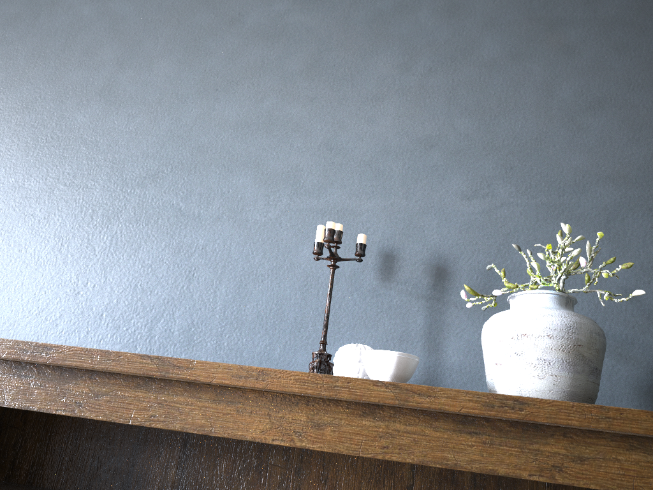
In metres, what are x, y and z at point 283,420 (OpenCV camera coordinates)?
(-0.08, 0.31, 1.06)

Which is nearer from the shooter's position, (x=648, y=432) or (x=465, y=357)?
(x=648, y=432)

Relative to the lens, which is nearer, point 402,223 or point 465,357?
point 465,357

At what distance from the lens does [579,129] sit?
1.61 metres

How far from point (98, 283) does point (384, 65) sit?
1109 millimetres

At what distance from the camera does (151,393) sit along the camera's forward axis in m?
1.12

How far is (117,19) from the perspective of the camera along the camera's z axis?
6.69 feet

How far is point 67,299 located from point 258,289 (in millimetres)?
592

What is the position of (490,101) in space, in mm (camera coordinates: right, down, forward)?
(487, -455, 1685)

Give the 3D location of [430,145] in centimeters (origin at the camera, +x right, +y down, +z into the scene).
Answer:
(31, -32, 167)

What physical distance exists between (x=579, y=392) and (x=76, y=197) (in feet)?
5.07

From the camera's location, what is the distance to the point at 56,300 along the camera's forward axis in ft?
5.59

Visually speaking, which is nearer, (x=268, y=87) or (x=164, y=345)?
(x=164, y=345)

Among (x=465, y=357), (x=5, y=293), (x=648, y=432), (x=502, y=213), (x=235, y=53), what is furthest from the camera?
(x=235, y=53)

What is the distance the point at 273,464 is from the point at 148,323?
1.80 ft

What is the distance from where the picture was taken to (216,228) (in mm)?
1695

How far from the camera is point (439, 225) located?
158 centimetres

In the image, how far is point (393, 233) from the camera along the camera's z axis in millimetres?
1598

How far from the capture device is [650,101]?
1601 millimetres

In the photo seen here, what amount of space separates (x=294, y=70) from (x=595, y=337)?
4.03 ft

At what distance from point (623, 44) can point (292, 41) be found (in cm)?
102

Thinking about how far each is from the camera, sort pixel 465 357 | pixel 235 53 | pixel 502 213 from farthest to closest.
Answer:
pixel 235 53
pixel 502 213
pixel 465 357

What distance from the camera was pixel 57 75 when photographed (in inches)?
78.6
